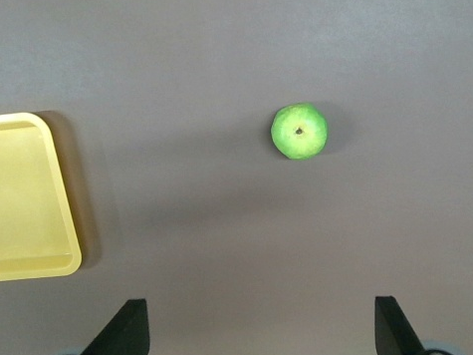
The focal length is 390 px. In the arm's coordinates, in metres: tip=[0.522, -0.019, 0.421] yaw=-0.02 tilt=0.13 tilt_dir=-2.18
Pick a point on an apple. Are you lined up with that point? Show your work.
Apple: pixel (300, 132)
Where the gripper would land: (295, 149)
Gap right in the picture ≈ 0.007 m
Gap up in the picture ≈ 0.023 m
Picture right, in the arm's axes = (cos(yaw), sin(yaw)) = (cos(-0.02), sin(-0.02)) = (1.000, -0.020)
Picture up, in the arm's axes = (-sin(yaw), cos(yaw)) = (0.020, 1.000)
Move = gap right * picture right + gap up * picture up = 0.007 * (1.000, -0.020) + 0.023 * (0.020, 1.000) = (0.007, 0.023) m
Goal = tip + move = (0.522, -0.019) + (0.007, 0.023) = (0.529, 0.004) m
Length of the move = sqrt(0.007^2 + 0.023^2) = 0.024 m
Lined up (within 0.02 m)? 0.024 >= 0.02, so no
